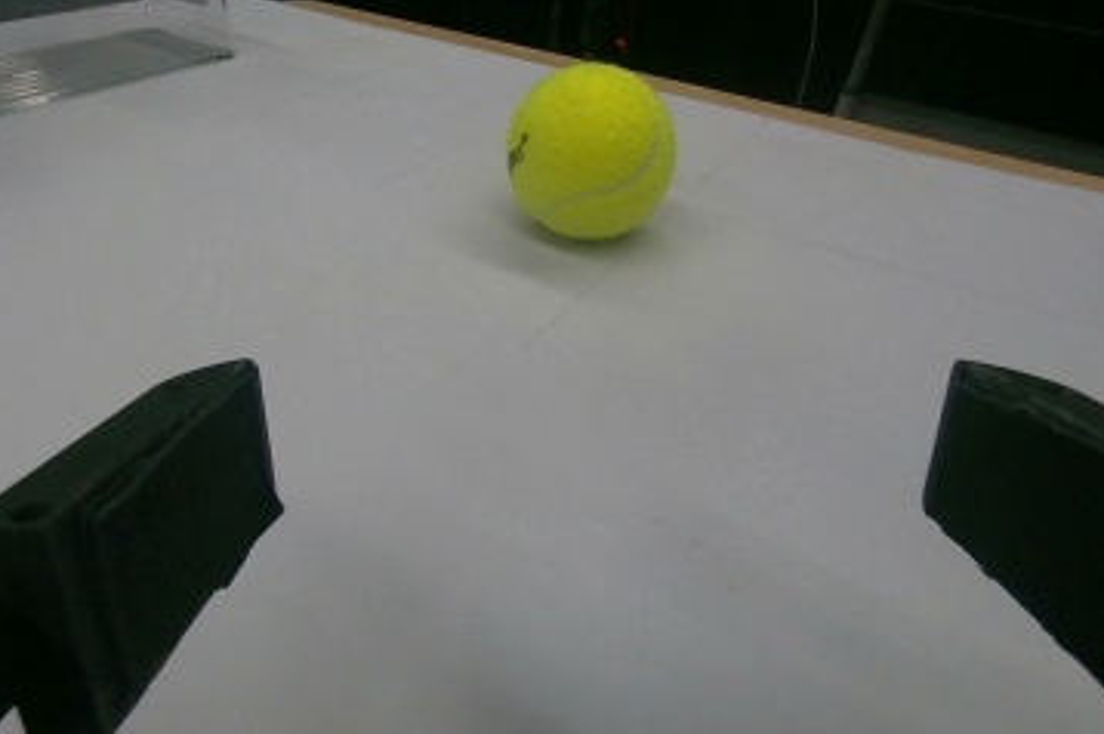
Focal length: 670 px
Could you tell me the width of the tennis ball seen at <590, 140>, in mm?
I'd put it at 61 mm.
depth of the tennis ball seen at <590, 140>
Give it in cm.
Depth: 23.2 cm.
